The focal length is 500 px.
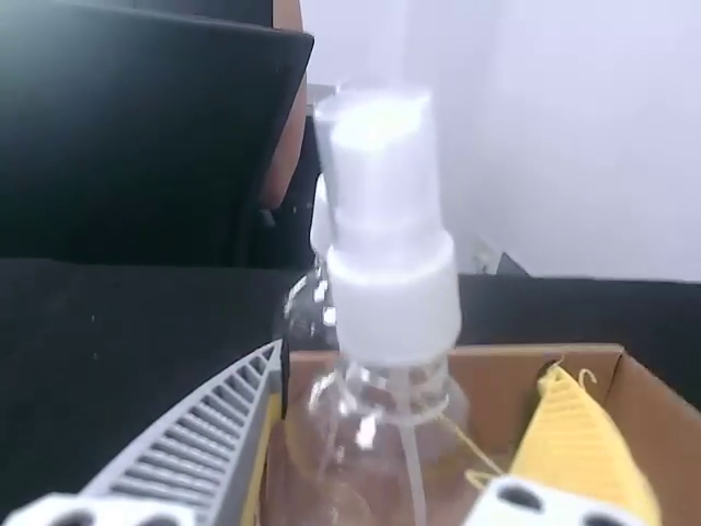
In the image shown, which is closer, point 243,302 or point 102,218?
point 243,302

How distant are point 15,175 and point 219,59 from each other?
0.762 feet

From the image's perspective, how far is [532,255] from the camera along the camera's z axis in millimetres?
1145

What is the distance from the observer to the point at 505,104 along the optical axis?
46.74 inches

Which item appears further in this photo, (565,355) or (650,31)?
(650,31)

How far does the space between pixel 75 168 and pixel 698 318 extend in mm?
579

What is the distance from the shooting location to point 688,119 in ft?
2.494

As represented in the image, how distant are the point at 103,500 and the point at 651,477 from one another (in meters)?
0.198

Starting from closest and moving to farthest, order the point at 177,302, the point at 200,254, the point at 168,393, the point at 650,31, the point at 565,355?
the point at 565,355
the point at 168,393
the point at 177,302
the point at 200,254
the point at 650,31

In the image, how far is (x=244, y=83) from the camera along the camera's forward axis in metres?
0.510

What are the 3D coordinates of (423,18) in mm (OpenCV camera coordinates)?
(247, -687, 1444)

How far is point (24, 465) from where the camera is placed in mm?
198

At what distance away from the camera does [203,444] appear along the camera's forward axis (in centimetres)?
8.9

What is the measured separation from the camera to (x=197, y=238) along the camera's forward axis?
578 mm

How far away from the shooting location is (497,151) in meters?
1.236

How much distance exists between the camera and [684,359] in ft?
1.110

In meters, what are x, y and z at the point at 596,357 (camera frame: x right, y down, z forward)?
(0.103, 0.040, 0.199)

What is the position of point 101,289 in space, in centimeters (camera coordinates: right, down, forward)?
(-15.3, 2.2, 32.3)

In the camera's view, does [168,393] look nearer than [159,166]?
Yes

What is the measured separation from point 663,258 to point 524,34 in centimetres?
58.3

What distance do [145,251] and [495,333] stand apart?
40.6cm

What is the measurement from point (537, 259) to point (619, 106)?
0.373m

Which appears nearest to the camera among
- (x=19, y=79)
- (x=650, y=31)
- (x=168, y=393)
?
(x=168, y=393)
